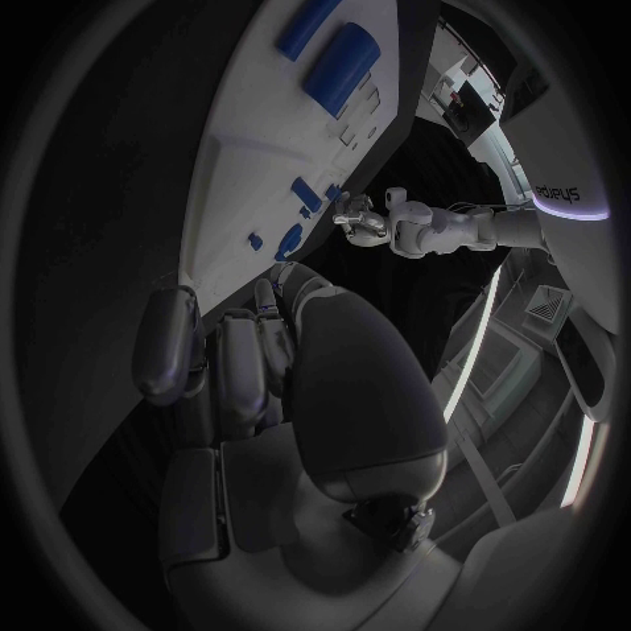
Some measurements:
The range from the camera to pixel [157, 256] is 0.10 metres.
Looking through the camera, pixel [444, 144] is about 0.99 metres away.
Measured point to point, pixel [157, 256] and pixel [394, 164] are 1.48 metres apart.
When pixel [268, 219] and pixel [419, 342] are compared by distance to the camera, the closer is pixel [268, 219].
